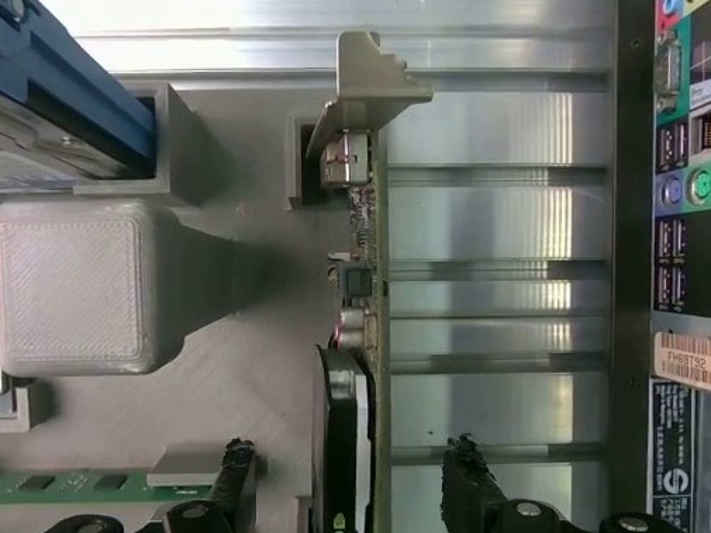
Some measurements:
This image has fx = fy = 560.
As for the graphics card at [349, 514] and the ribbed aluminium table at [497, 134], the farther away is the ribbed aluminium table.
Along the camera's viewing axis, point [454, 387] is 9.3 inches out.
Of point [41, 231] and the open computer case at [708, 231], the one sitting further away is the open computer case at [708, 231].
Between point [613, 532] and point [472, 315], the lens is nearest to point [613, 532].
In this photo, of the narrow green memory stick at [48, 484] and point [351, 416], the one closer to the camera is point [351, 416].
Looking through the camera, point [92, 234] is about 3.4 inches away.
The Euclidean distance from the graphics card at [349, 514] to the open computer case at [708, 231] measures 6.0 inches.
